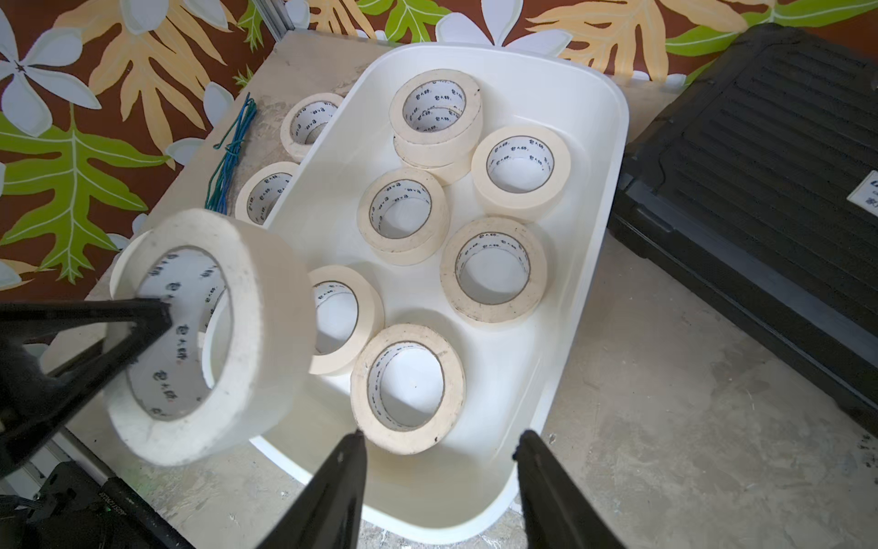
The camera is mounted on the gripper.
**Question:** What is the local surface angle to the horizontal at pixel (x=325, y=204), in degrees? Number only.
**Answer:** 79

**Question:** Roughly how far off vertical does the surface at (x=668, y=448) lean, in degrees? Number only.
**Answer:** 90

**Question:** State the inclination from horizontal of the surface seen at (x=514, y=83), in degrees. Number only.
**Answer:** 79

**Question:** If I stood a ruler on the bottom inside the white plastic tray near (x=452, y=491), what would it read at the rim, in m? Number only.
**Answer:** 0.09

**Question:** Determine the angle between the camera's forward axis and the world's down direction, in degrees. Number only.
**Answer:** 23

